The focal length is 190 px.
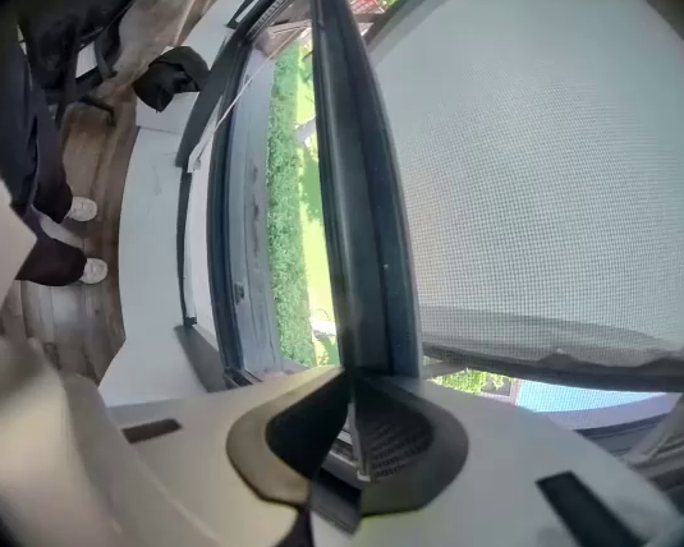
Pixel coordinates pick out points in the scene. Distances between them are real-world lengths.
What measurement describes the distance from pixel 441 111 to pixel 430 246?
25.6 cm

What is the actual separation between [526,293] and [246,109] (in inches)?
23.78

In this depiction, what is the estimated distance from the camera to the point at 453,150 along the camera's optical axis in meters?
0.27

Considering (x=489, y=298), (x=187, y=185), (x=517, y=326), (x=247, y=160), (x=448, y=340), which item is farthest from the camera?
(x=187, y=185)

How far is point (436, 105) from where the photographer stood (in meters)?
0.27

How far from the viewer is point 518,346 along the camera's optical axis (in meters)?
0.20

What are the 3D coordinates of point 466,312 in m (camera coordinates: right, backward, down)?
(0.202, -0.278, 0.065)

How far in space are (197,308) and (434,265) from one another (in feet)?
3.49

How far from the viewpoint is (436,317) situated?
0.33m

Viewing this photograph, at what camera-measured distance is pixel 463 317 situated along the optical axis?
28.1 cm

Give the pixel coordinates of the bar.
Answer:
(357,203)

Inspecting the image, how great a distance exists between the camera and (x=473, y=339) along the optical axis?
0.26 meters

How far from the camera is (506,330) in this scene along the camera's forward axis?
0.719ft

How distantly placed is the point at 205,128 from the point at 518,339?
1192 mm

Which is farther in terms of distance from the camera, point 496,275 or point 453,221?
point 453,221

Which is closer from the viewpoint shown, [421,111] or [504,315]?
[504,315]

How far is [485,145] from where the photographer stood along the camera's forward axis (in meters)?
0.22

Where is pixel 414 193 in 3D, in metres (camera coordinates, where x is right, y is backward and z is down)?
(0.141, -0.344, -0.156)
